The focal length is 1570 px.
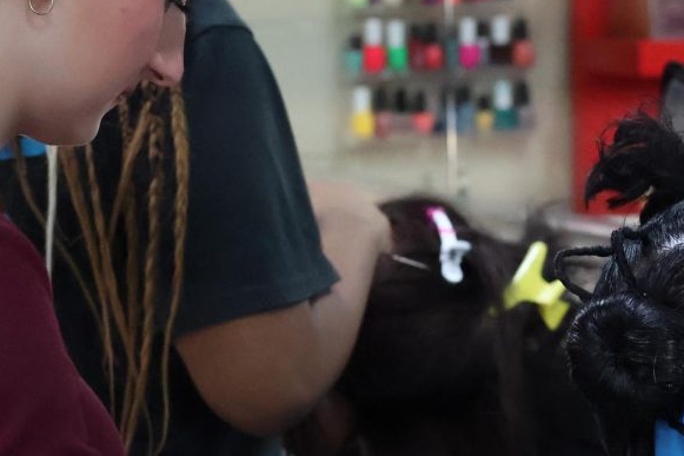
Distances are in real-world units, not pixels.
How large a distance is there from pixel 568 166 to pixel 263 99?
8.92ft

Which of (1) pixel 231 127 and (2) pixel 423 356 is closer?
(1) pixel 231 127

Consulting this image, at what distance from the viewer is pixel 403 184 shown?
3836 mm

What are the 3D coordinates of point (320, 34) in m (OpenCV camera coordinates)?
(-0.05, -0.47, 3.81)

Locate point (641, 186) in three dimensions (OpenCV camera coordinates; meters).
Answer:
(0.22, -0.03, 1.15)

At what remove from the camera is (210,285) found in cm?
135

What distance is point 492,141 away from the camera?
13.0 ft

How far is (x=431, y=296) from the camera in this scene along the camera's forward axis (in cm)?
168

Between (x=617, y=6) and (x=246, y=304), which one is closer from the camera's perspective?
(x=246, y=304)

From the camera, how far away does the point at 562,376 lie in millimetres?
1660

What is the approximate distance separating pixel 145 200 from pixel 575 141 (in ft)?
8.96

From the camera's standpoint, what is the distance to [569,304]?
1.66m

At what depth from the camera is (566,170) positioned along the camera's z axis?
3.99m

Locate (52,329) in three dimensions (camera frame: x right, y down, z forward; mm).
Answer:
(-156, 55, 849)

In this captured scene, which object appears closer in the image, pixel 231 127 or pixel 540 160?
pixel 231 127

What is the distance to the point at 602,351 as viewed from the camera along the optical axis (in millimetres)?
1071

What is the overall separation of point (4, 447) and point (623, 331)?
44 cm

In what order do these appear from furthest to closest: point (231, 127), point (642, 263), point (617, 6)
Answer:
point (617, 6), point (231, 127), point (642, 263)

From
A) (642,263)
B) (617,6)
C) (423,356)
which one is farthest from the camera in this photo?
(617,6)

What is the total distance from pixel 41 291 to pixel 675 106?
0.89m

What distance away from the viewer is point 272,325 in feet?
4.44

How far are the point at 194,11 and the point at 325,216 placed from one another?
36 centimetres

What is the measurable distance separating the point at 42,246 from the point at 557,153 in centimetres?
273
